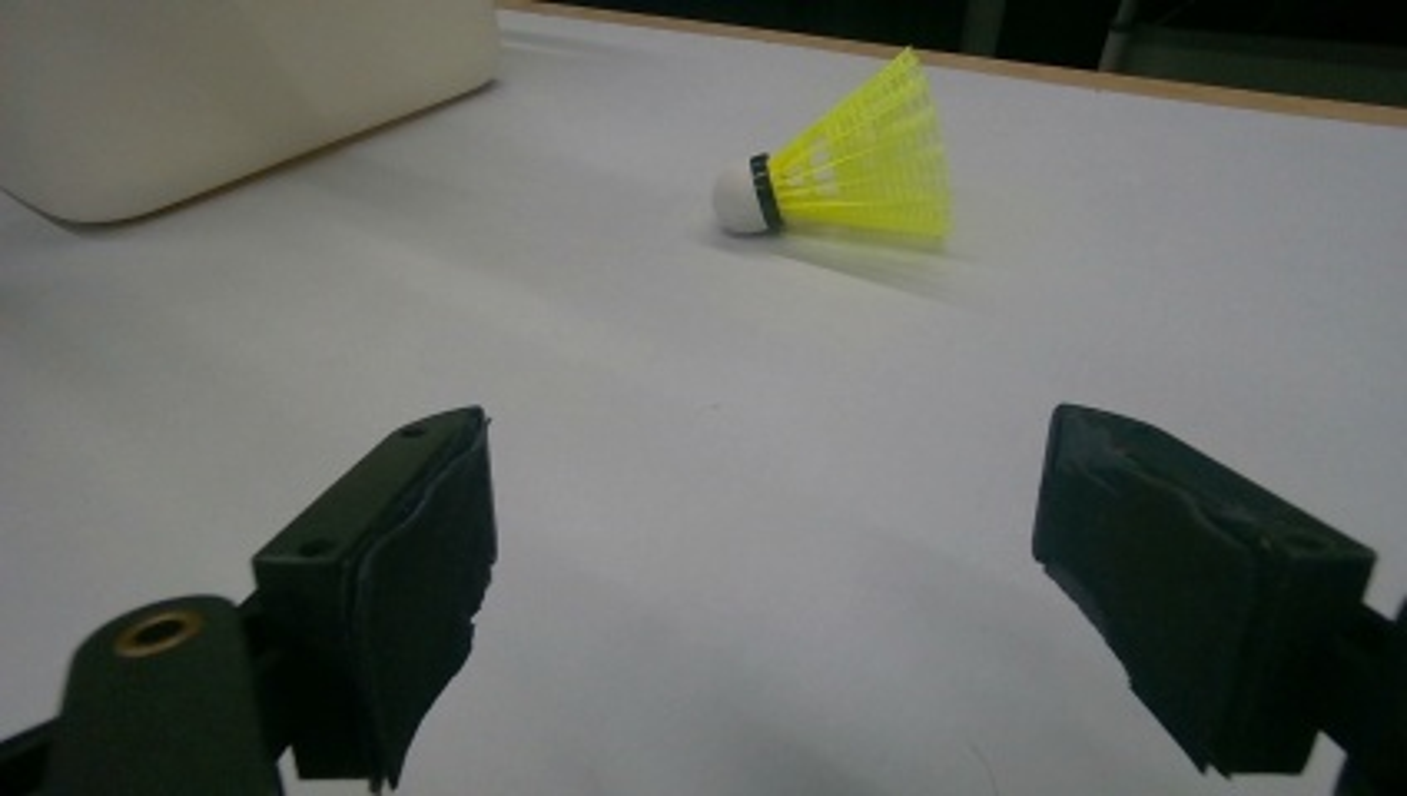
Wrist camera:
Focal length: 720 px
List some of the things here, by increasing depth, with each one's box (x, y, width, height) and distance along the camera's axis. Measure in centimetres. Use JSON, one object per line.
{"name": "yellow shuttlecock", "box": [713, 50, 236, 189], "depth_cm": 23.9}
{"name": "white plastic container", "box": [0, 0, 498, 222], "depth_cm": 27.4}

